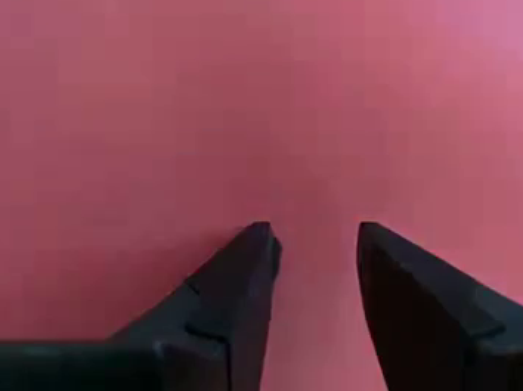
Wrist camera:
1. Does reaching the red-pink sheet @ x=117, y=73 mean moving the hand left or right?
left
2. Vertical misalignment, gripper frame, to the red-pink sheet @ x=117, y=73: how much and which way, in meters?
up: 0.040 m
